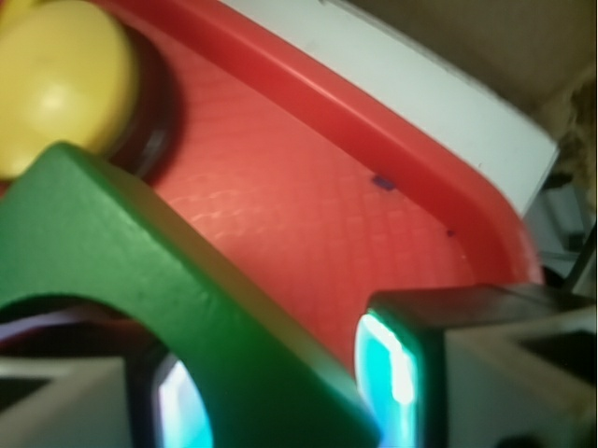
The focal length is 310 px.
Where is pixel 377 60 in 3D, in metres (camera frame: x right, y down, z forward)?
(0.041, -0.074, 0.132)

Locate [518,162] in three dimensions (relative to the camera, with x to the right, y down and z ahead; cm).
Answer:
(10.1, -2.8, 12.6)

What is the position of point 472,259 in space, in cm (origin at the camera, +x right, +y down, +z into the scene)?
(7.2, 1.2, 11.6)

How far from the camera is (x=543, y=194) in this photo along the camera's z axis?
12.4 centimetres

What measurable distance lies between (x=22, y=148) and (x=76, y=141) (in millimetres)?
18

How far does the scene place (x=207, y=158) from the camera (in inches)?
4.90

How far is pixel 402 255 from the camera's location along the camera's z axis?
11.9 centimetres

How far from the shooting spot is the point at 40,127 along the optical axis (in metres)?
0.092

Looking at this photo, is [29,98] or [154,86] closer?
[29,98]

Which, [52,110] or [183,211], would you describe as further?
[183,211]

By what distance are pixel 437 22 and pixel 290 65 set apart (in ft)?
0.241

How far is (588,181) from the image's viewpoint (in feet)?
0.378

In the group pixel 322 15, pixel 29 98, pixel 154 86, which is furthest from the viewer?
pixel 322 15

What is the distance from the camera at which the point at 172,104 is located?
0.121 m

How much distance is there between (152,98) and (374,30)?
0.101 m

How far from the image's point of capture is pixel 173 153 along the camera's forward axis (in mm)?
125

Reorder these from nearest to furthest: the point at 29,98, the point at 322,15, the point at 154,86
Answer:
the point at 29,98 < the point at 154,86 < the point at 322,15

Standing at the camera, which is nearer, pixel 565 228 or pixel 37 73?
pixel 37 73

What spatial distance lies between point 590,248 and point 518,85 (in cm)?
7.7

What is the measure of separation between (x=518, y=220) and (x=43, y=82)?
0.543 ft

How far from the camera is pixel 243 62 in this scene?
11.9cm

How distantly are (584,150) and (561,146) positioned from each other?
1.1 cm

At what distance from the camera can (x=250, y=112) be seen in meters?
0.127
